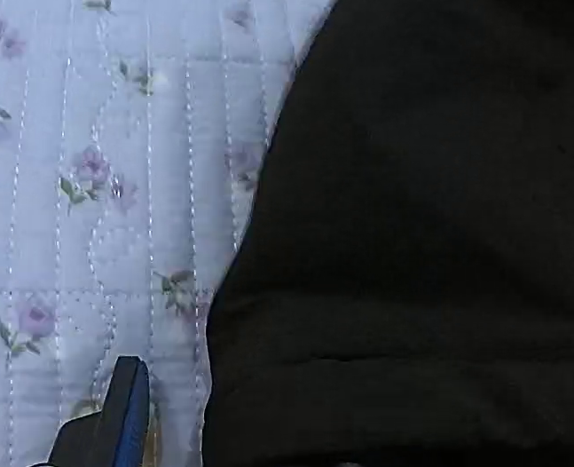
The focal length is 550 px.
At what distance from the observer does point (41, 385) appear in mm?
121

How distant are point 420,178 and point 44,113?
0.342 feet

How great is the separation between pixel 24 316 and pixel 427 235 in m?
0.099

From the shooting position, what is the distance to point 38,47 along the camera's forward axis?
150 millimetres

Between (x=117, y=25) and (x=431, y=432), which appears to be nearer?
(x=431, y=432)

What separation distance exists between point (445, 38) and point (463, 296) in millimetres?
70

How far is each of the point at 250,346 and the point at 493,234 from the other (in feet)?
0.206

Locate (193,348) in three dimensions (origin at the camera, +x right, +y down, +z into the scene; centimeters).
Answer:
(-2.2, 2.8, 13.1)

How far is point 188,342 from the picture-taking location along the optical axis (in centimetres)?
13.2

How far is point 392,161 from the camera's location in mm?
124

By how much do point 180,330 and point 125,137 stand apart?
57 millimetres

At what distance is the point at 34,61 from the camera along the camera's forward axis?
0.486 feet

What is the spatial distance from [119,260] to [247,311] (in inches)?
1.55

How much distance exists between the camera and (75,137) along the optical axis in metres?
0.145

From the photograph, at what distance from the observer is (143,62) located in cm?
15.8

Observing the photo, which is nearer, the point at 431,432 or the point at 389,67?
the point at 431,432

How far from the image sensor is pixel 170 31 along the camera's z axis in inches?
6.48

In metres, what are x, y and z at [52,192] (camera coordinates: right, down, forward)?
(-0.062, -0.011, 0.138)

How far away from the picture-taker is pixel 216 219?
5.82 inches

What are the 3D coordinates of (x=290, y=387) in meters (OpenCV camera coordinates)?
(0.001, 0.030, 0.105)

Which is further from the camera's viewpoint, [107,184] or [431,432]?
[107,184]
